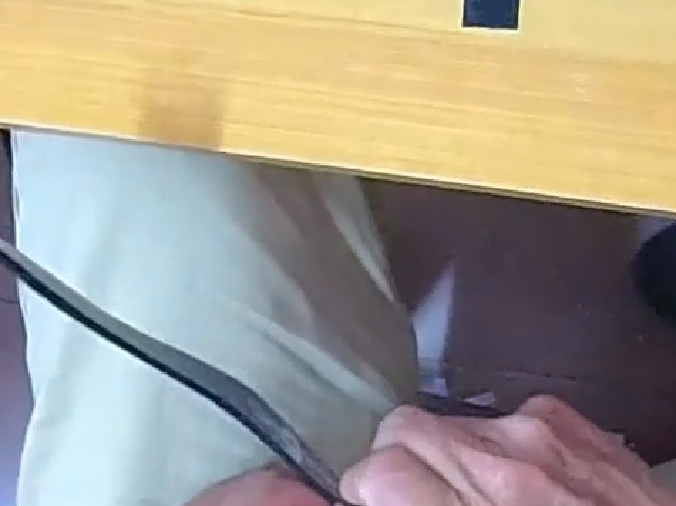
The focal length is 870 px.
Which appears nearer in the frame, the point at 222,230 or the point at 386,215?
the point at 222,230

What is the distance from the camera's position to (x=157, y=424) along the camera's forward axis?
33.2 centimetres

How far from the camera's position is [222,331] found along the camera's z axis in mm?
347

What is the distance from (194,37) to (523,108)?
120 mm

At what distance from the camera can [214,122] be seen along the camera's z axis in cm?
31.1

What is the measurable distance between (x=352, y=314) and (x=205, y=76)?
133 mm

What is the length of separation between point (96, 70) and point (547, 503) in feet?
0.70

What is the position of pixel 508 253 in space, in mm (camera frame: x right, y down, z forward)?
(160, 1, 806)

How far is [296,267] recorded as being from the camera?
37.2 centimetres

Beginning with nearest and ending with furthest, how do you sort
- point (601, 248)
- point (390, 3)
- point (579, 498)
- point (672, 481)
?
point (579, 498), point (390, 3), point (672, 481), point (601, 248)

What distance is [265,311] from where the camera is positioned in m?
0.35

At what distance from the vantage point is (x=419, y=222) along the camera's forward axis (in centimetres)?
80.0

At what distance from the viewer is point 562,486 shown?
0.28m

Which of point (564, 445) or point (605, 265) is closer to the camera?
point (564, 445)

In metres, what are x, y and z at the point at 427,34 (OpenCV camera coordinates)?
(0.032, -0.077, 0.304)

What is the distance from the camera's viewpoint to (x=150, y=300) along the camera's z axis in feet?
1.12

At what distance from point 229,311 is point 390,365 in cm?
10.0

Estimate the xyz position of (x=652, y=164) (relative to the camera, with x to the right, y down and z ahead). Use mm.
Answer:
(108, -31, 290)

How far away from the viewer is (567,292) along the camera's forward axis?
79.9 centimetres

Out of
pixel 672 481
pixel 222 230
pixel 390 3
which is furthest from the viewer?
pixel 672 481

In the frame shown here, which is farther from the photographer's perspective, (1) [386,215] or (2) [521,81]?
(1) [386,215]

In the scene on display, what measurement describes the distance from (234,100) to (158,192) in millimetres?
53

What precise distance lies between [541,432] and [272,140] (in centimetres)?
13.7
